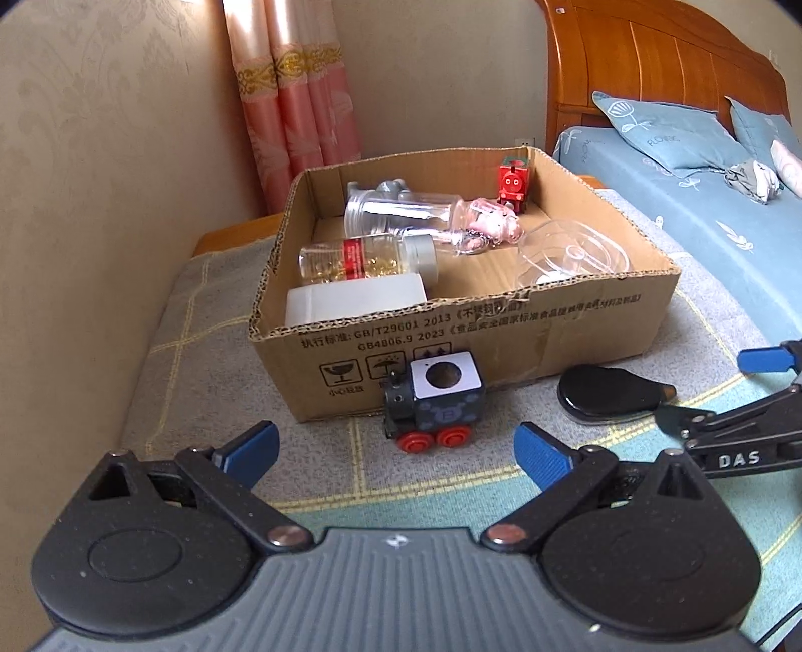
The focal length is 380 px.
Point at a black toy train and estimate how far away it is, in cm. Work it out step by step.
Pixel: (435, 399)
Edge pixels: (384, 411), (484, 395)
Size in pixels = sqrt((484 - 384)**2 + (411 - 395)**2) = 101 px
True size ~ 5.0 cm
Depth = focal length * true size / size in pixels = 380 * 5.0 / 101 = 18.8 cm
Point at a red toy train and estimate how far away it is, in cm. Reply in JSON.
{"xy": [514, 173], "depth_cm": 33.1}
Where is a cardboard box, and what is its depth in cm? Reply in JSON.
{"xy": [522, 336], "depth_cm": 19.5}
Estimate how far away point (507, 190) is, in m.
0.344
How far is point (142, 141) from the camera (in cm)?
28.6
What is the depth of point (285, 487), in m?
0.197
